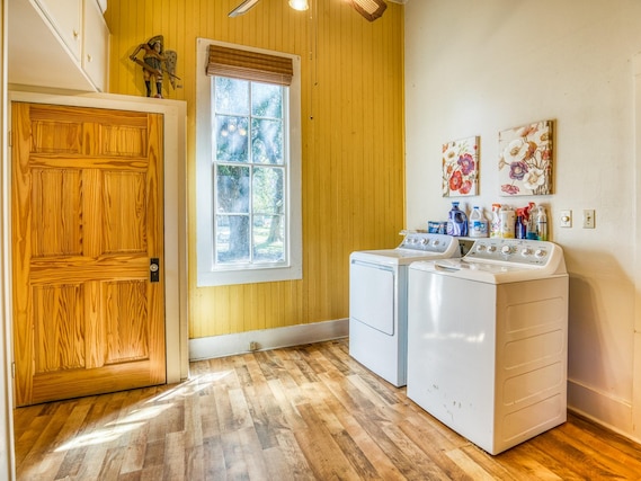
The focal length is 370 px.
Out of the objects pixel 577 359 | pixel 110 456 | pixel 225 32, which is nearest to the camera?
pixel 110 456

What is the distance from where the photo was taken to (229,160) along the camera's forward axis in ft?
10.5

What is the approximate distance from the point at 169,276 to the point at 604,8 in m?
3.16

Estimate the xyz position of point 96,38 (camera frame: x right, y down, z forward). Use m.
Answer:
(-1.45, -1.31, 2.41)

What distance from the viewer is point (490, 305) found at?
1.82 m

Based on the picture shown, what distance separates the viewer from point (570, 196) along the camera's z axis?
7.36 ft

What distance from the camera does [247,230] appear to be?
328cm

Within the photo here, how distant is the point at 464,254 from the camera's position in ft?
9.91

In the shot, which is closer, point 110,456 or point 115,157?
point 110,456

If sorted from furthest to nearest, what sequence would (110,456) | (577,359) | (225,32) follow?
(225,32)
(577,359)
(110,456)

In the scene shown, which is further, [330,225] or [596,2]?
[330,225]

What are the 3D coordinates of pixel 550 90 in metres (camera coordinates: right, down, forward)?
(1.49, -0.97, 2.34)

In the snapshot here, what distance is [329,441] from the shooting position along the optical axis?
1.98 meters

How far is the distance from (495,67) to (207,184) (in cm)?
243

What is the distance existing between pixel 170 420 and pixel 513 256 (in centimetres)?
234

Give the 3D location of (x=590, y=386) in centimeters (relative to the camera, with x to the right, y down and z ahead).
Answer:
(163, 88, 217)

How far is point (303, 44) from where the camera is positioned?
3413mm

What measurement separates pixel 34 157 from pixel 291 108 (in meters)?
1.96

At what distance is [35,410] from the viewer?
2320 millimetres

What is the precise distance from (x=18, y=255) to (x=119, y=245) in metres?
0.55

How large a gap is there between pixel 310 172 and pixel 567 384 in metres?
2.55

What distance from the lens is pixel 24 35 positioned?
169cm

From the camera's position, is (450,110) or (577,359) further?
(450,110)
